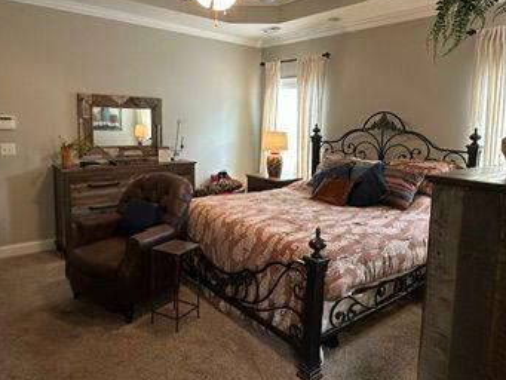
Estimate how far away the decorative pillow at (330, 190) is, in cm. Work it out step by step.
Opposite edges: (313, 191), (350, 191)
Real span ~ 35.3 cm
Span in the image = 350 - 313 = 37 px
Focal length ~ 400 px
Distance = focal length * real span / span in the image = 400 * 35.3 / 37 = 381.6 cm
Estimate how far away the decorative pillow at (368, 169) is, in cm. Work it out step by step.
Opposite edges: (350, 171), (382, 171)
Real span ~ 30.8 cm
Span in the image = 382 - 350 = 32 px
Distance = focal length * real span / span in the image = 400 * 30.8 / 32 = 385.0 cm
